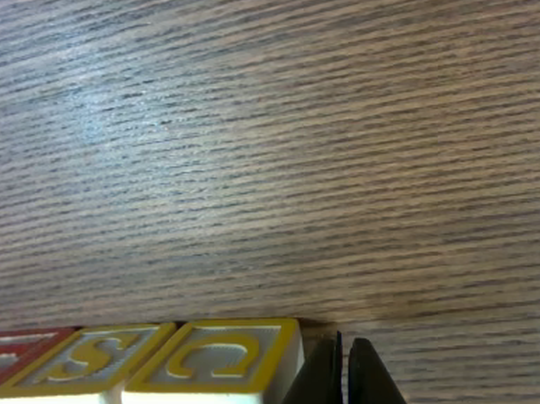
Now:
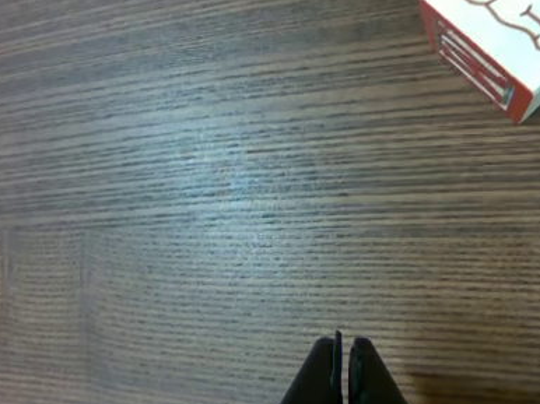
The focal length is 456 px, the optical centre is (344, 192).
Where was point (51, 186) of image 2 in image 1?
out of view
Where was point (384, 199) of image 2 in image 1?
out of view
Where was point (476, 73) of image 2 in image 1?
out of view
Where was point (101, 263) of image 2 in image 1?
out of view
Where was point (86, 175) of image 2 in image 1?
out of view
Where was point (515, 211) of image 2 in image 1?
[71, 72]
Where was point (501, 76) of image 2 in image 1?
out of view
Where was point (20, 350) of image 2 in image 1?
out of view
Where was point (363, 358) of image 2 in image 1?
on the gripper
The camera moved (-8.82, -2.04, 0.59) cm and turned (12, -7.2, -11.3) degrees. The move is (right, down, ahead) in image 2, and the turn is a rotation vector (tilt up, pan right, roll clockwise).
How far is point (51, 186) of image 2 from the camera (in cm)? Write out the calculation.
In image 1: out of view, so can't triangulate
Depth by eye ≈ 15.5 cm
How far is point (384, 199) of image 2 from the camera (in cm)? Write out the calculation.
In image 1: out of view, so can't triangulate
Depth by eye ≈ 12.2 cm
